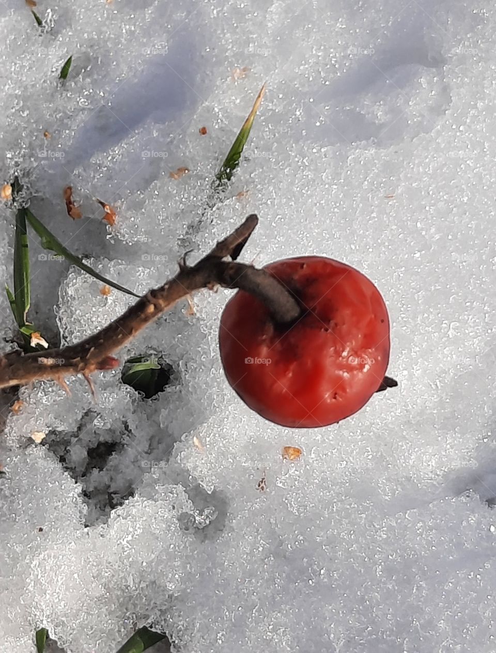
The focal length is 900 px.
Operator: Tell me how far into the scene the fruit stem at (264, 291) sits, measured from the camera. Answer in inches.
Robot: Roughly 4.1 in.
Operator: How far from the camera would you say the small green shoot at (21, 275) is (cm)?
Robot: Close to 15.5 cm.
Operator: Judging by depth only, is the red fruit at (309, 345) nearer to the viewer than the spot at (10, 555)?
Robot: yes
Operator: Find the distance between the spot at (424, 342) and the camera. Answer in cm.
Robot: About 16.4 cm from the camera.
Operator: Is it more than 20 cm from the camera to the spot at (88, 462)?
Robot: no
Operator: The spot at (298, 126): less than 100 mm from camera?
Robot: no
